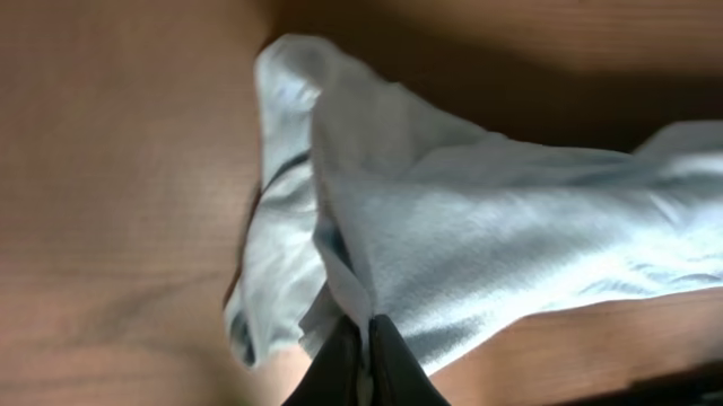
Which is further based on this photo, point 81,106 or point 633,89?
point 633,89

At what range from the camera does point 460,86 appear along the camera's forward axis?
22.3cm

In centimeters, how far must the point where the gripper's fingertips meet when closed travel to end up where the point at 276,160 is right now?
14.0

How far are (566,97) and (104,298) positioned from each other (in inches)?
12.65

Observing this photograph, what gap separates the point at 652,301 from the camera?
348 millimetres

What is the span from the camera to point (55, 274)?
21.1cm

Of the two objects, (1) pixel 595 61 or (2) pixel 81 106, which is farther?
(1) pixel 595 61

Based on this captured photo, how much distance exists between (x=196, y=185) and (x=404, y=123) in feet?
0.411

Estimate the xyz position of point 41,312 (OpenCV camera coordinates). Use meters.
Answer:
(-0.194, 0.066, 0.217)

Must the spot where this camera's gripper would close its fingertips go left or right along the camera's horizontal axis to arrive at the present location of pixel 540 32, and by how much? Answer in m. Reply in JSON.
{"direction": "right", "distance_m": 0.108}

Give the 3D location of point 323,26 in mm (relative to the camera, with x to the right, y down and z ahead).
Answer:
(-22, -94, 193)

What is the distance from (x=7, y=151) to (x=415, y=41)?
219 millimetres

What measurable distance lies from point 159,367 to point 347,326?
0.762 ft

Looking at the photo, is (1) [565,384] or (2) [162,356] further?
(1) [565,384]

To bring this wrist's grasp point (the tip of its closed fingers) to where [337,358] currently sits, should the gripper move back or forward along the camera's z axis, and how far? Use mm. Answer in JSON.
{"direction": "back", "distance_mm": 27}

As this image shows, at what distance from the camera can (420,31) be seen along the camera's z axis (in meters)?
0.205

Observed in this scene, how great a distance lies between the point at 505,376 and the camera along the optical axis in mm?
340

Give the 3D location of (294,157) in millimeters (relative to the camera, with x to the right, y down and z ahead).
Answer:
(-41, -27, 213)

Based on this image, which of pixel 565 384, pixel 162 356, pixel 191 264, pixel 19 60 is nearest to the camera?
pixel 19 60

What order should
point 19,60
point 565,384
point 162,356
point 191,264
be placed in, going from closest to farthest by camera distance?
point 19,60 < point 191,264 < point 162,356 < point 565,384

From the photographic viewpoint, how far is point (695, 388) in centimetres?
41.4

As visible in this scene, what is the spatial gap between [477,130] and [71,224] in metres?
0.242

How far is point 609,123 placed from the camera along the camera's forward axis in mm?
258

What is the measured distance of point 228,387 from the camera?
0.271 meters

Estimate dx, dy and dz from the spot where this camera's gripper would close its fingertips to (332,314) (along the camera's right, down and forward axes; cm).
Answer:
(-0.8, -0.1, 1.2)

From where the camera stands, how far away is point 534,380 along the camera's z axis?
13.89 inches

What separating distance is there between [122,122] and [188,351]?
6.19 inches
